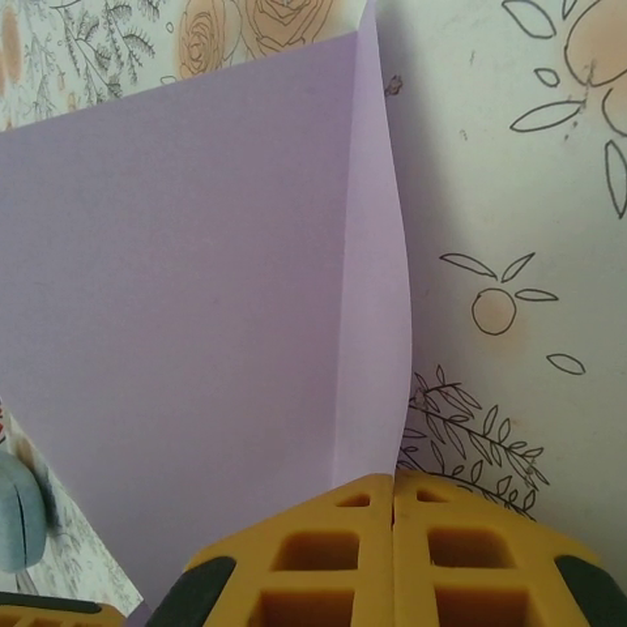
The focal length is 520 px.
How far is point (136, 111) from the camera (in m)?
0.09
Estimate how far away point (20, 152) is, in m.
0.08
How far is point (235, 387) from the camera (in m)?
0.10
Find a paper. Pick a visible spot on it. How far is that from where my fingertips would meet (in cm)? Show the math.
Where the fingertips would meet: at (393, 500), depth ≈ 9.4 cm
Paper: at (163, 255), depth ≈ 9.1 cm
Forward = object depth - fingertip depth = 9.1 - 9.4 = -0.3 cm
Right of the fingertips ≈ -4.1 cm
Down from the fingertips ≈ -4.4 cm
Total distance = sqrt(forward^2 + right^2 + down^2) = sqrt((-0.3)^2 + (-4.1)^2 + (-4.4)^2) = 6.0 cm
